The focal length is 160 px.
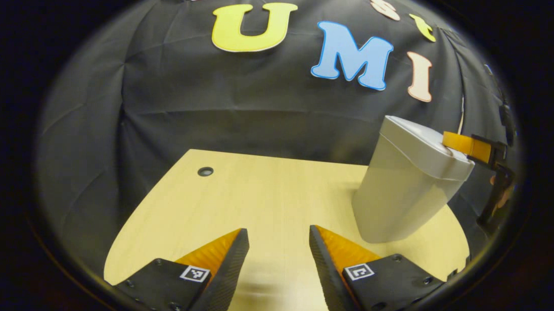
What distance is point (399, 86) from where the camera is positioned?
18.41 inches

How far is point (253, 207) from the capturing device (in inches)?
15.82

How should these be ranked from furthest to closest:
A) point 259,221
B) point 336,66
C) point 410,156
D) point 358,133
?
point 358,133 → point 336,66 → point 259,221 → point 410,156

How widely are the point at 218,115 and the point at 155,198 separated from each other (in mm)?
424

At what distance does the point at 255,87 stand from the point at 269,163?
334 mm

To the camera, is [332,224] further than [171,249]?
Yes

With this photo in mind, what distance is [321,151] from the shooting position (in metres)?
0.693

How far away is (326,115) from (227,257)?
624 mm

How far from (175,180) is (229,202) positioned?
21.4cm

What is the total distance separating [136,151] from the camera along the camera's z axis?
671 millimetres

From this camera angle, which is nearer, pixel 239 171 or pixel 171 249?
pixel 171 249

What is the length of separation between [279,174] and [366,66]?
0.591 m

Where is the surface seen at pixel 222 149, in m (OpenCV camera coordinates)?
(-0.244, -0.030, 0.689)

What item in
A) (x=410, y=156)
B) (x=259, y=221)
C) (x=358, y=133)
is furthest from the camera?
(x=358, y=133)

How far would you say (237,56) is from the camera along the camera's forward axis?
1.583 feet

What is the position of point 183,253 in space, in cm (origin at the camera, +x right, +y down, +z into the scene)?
(-19.9, 23.5, 23.9)

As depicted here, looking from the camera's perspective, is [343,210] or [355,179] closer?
[343,210]

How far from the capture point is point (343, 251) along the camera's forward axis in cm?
9.3

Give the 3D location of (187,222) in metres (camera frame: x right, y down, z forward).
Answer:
(-0.217, 0.185, 0.317)

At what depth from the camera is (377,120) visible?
58.7cm

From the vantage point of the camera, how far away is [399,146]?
257 mm

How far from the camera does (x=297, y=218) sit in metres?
0.380

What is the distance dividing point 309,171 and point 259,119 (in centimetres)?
30.2
